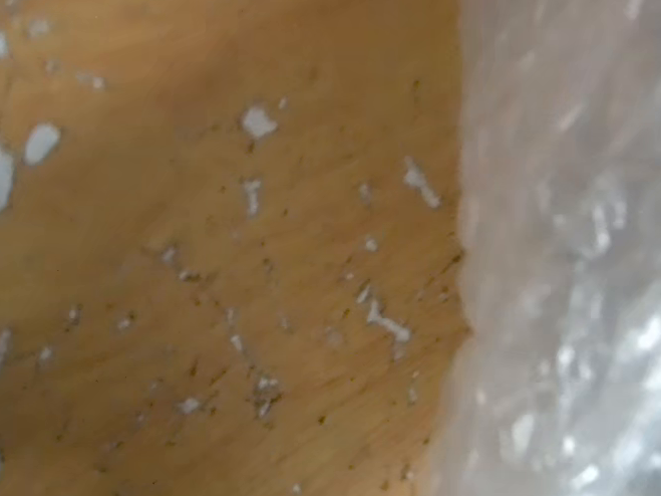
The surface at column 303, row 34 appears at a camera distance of 0.13 m.
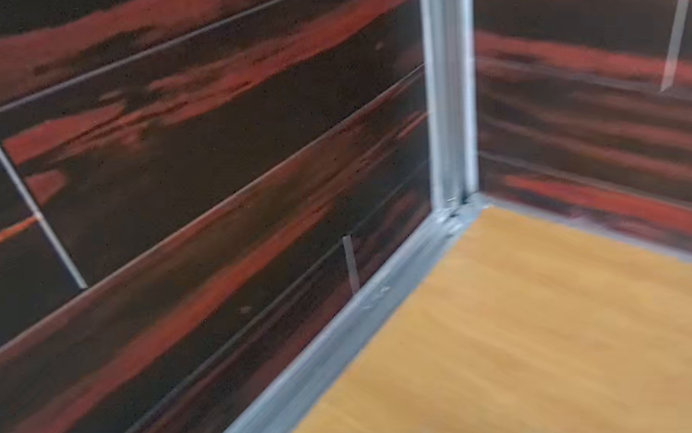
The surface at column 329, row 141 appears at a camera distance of 0.48 m.
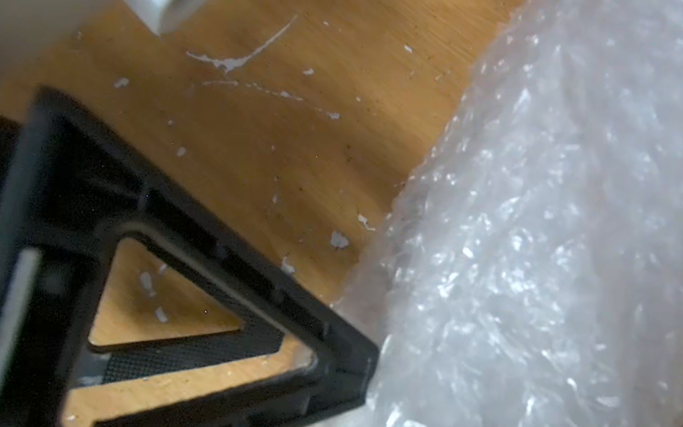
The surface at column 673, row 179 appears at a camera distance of 0.11 m.
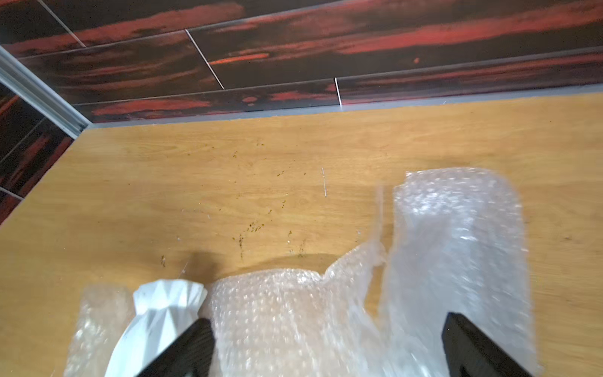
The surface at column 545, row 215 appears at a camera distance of 0.26 m.
